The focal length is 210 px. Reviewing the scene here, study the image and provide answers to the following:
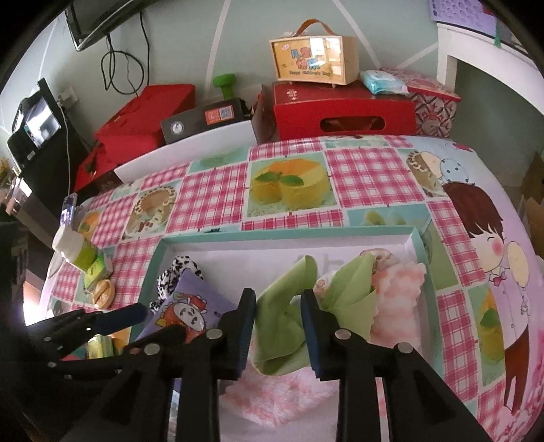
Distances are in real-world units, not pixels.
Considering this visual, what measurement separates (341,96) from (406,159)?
8.27 inches

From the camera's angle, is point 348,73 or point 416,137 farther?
point 348,73

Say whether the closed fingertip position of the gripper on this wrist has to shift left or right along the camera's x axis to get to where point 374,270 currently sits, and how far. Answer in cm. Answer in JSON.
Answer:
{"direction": "right", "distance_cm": 8.3}

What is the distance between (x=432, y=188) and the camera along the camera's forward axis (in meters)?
0.230

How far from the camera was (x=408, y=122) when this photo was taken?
352mm

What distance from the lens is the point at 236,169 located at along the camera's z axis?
321 millimetres

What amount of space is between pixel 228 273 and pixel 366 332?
154 millimetres

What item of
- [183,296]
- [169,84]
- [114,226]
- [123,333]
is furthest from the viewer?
[169,84]

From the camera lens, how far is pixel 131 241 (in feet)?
0.954

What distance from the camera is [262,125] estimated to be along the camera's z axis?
0.418 m

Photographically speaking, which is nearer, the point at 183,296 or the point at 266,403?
the point at 266,403

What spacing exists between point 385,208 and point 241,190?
0.197 meters

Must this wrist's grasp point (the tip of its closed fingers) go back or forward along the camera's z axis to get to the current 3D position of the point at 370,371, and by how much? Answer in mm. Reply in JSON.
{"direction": "back", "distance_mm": 74}

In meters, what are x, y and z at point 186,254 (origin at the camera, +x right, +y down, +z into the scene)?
(-0.111, 0.018, 0.243)

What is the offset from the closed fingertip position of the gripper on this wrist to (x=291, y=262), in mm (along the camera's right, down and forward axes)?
(15, -13, 84)

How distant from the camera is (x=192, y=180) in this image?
33.1 centimetres

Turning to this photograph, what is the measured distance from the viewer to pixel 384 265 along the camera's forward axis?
16.5 cm

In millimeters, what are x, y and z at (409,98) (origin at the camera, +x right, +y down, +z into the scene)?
(321, -341, 339)

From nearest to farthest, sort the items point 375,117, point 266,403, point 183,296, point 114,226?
1. point 266,403
2. point 183,296
3. point 114,226
4. point 375,117

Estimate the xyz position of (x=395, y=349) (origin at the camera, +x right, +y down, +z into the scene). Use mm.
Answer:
(49, 45, 67)

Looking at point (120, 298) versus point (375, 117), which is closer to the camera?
point (120, 298)

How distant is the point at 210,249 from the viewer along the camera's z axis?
0.778 feet

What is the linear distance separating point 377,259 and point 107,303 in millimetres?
346

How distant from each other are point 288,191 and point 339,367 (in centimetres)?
23.6

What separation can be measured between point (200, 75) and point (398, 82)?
22.55 inches

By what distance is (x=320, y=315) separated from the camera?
9.3cm

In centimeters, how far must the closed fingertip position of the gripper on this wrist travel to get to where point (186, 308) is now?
9.0
